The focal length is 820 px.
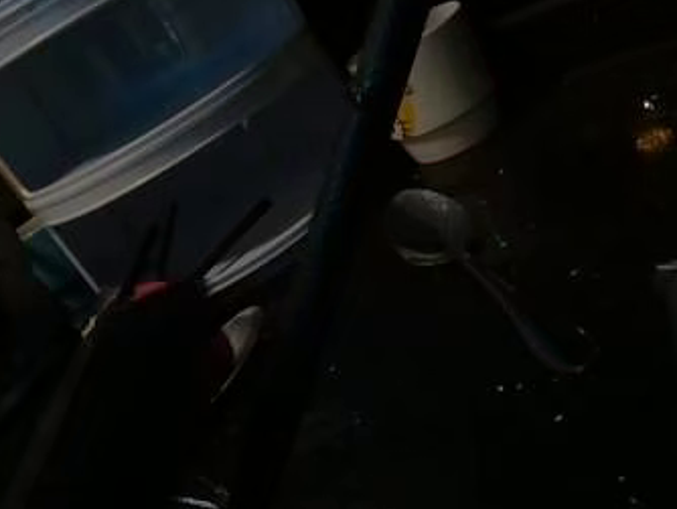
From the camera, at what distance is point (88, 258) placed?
58.1 cm

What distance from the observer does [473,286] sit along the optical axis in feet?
1.253

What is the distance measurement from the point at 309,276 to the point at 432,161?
0.450 metres

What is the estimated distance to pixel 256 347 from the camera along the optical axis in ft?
1.430

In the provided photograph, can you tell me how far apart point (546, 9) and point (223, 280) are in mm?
281

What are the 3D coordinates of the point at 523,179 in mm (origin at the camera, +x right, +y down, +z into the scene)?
(105, -43, 452)

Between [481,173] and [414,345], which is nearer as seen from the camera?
[414,345]

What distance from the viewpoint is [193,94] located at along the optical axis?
1.745 ft

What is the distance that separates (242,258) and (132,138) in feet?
0.341

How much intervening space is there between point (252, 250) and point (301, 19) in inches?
6.68

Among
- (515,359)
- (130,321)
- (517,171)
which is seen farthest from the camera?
(517,171)

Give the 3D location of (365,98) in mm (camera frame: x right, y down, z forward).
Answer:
(4, -24, 124)

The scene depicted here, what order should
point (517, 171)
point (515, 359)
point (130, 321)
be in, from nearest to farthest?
point (130, 321) < point (515, 359) < point (517, 171)

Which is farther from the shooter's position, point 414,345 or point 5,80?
point 5,80

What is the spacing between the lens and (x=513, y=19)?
0.545 m

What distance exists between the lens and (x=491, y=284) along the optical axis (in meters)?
0.371

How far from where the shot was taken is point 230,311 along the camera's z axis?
1.673 ft

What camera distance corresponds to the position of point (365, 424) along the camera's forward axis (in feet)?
1.095

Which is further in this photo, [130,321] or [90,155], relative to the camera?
[90,155]

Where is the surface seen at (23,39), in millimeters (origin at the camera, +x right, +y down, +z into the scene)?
(-188, -129, 482)

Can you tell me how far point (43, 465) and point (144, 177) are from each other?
462 millimetres

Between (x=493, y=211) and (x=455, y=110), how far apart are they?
0.113m

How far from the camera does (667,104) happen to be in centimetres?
43.8
